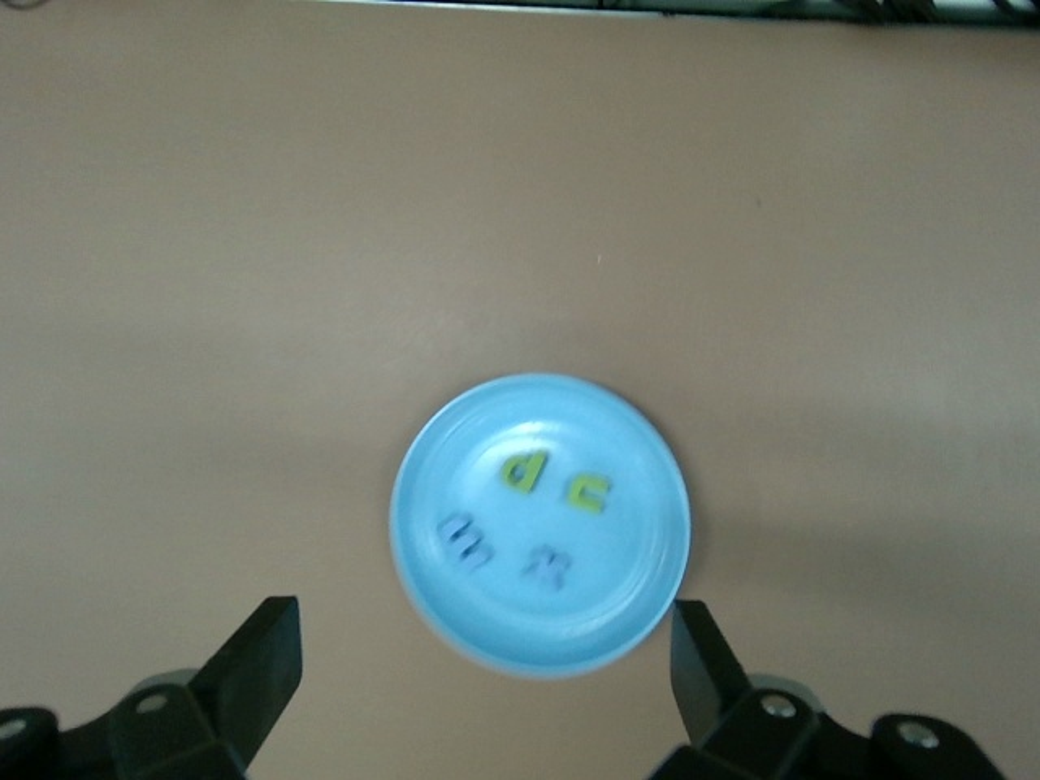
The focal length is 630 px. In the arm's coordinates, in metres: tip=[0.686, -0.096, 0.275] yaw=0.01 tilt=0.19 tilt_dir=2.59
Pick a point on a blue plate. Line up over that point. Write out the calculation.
Blue plate: at (540, 511)
Where the gripper would land: (575, 492)
Offset right in the image ≈ -0.025 m
Offset up in the image ≈ -0.014 m
Image right, in the arm's axes = (cos(yaw), sin(yaw)) = (cos(0.01), sin(0.01)) = (1.000, 0.010)
Image up, in the arm's axes = (-sin(yaw), cos(yaw)) = (-0.010, 1.000)
Move = offset right × image right + offset up × image up = -0.025 × (1.000, 0.010) + (-0.014) × (-0.010, 1.000) = (-0.025, -0.014) m
Target = tip + move = (0.686, -0.096) + (-0.025, -0.014) = (0.661, -0.110) m
Distance to move = √((-0.025)² + (-0.014)²) = 0.029 m
Lined up to begin with (within 0.02 m)? 0.029 ≥ 0.02, so no
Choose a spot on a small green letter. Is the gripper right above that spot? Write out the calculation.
Small green letter: at (522, 470)
Where the gripper would land: (575, 492)
Offset right in the image ≈ -0.037 m
Offset up in the image ≈ 0.014 m
Image right, in the arm's axes = (cos(yaw), sin(yaw)) = (cos(0.01), sin(0.01)) = (1.000, 0.010)
Image up, in the arm's axes = (-sin(yaw), cos(yaw)) = (-0.010, 1.000)
Move = offset right × image right + offset up × image up = -0.037 × (1.000, 0.010) + 0.014 × (-0.010, 1.000) = (-0.037, 0.014) m
Target = tip + move = (0.686, -0.096) + (-0.037, 0.014) = (0.649, -0.082) m
Distance to move = √((-0.037)² + 0.014²) = 0.040 m
Lined up (within 0.02 m)? 0.040 ≥ 0.02, so no
